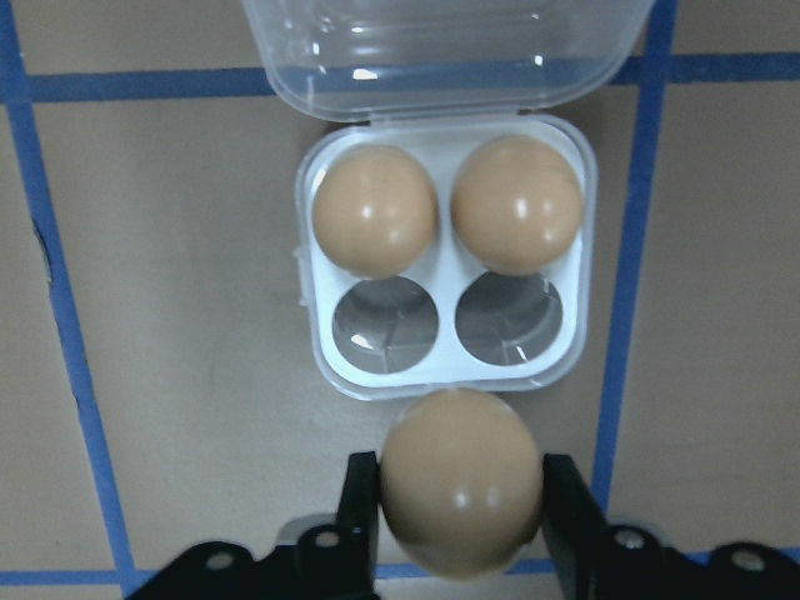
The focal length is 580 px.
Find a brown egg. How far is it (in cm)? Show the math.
Pixel: (463, 478)
Endpoints: (380, 484), (543, 484)
Size in pixels = 543 - 380 = 163 px
True size ≈ 3.8 cm
Depth = focal length · true size / size in pixels = 580 · 3.8 / 163 = 13.5 cm
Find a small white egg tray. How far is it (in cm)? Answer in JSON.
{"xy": [444, 375], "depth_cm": 22.5}
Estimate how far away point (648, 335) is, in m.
0.250
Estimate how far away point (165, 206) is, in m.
0.229
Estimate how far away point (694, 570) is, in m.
0.104
